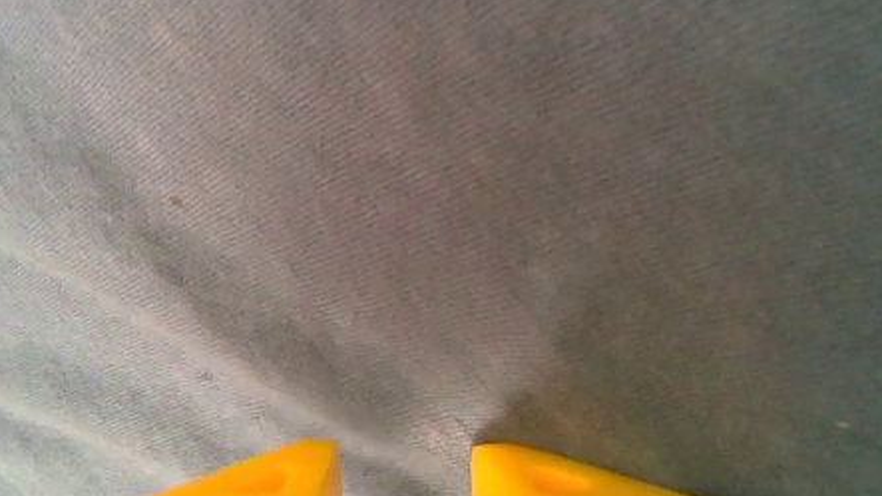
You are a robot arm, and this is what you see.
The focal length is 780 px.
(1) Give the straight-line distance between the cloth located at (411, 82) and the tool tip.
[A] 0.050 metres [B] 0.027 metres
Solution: A
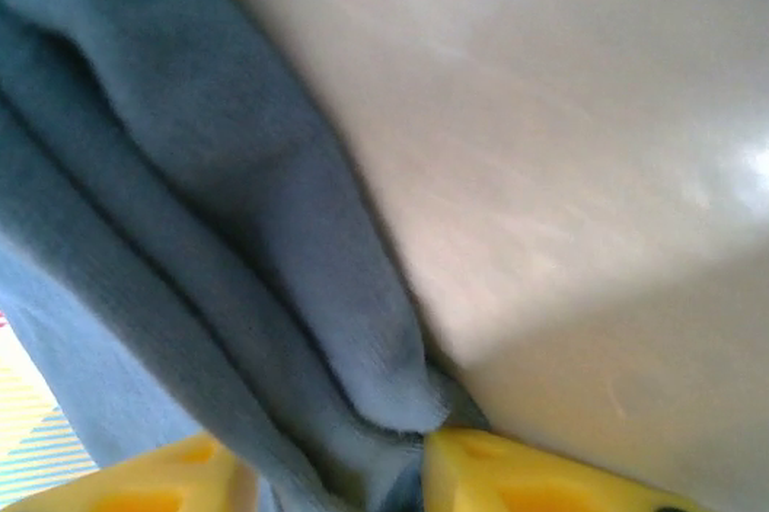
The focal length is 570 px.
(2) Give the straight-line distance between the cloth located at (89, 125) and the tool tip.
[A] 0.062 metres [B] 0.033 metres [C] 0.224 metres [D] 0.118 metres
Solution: A
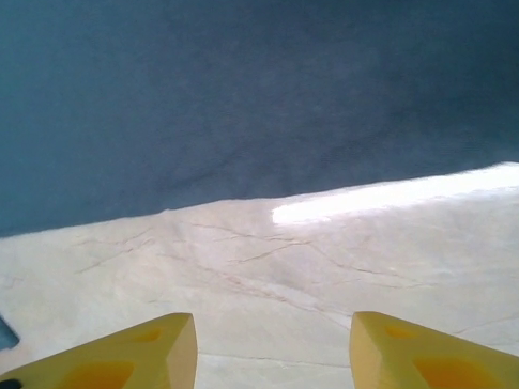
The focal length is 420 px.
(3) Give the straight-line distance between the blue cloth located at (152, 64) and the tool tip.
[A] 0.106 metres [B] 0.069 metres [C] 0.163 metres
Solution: A
